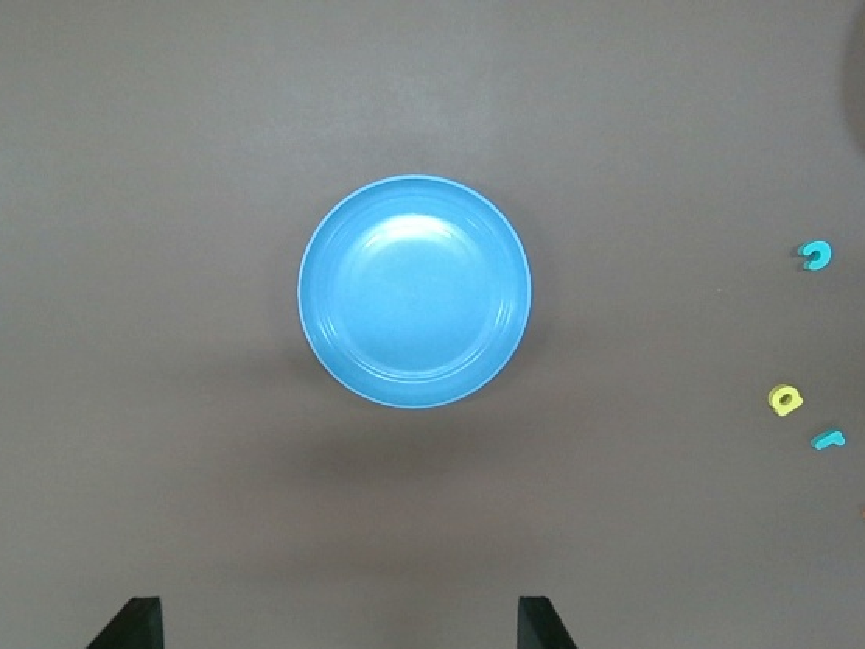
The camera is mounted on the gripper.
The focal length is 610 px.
What is the projected distance from the fingertips to the blue plate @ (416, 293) along the approach direction (centimetres)? Answer: 37.4 centimetres in the pointing direction.
Sideways adjustment for the blue plate (centimetres)? Answer: Roughly 4.1 centimetres to the right for the blue plate.
To aim at the blue plate, must I shift up or down in what my camera sees? Answer: Head up to aim at the blue plate.
